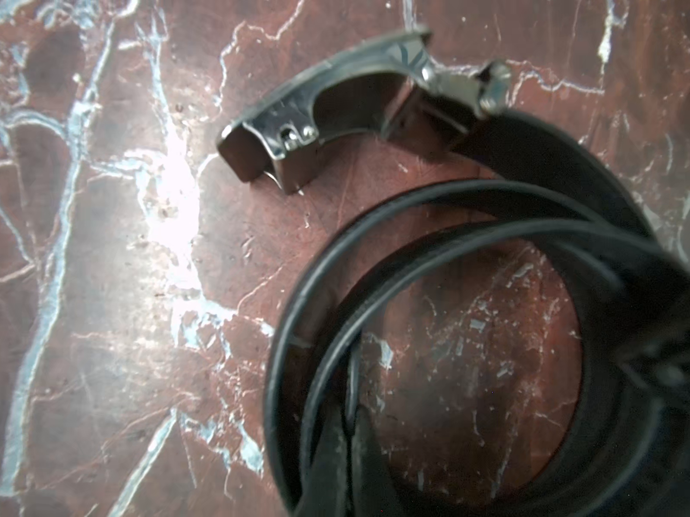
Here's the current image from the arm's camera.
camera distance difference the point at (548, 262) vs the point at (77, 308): 2.8 centimeters
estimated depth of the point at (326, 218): 11.7 centimeters
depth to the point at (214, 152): 11.0 centimeters
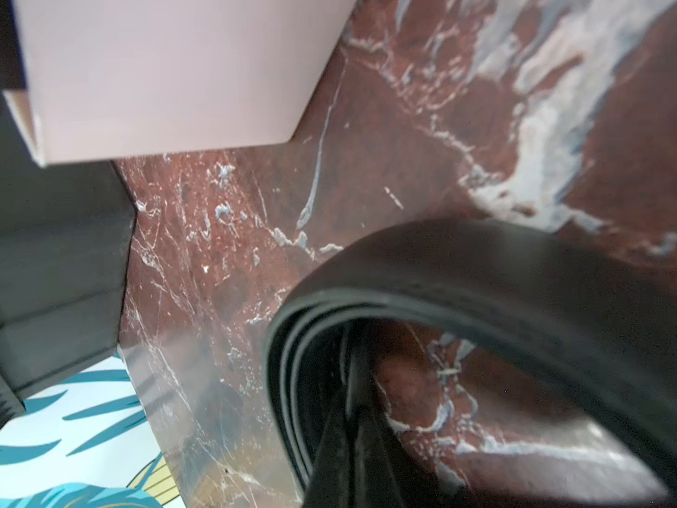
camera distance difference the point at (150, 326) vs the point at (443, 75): 24.1 centimeters
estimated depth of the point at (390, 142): 9.0 centimeters
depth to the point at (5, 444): 43.4 centimeters
